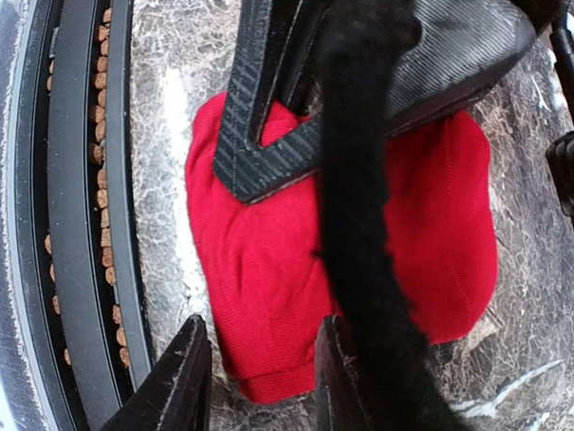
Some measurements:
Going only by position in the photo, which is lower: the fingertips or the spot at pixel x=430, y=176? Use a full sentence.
In the photo, the fingertips appear lower than the spot at pixel x=430, y=176.
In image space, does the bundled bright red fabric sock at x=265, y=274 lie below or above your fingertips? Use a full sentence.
The bundled bright red fabric sock at x=265, y=274 appears above the fingertips in the photo.
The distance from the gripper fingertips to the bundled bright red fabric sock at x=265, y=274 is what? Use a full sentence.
The gap from the gripper tips to the bundled bright red fabric sock at x=265, y=274 is around 0.6 in.
